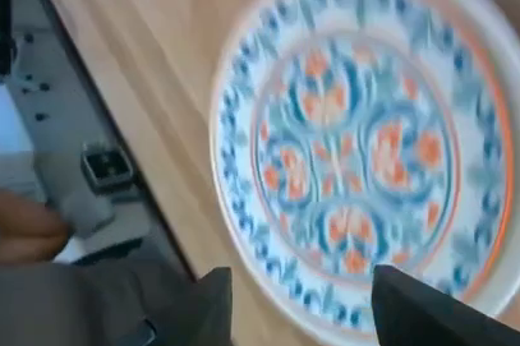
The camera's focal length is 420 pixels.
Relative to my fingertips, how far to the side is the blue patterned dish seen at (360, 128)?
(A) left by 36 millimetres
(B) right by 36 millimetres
B
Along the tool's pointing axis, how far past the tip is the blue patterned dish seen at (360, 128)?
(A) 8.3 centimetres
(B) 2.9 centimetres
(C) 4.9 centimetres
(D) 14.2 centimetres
D
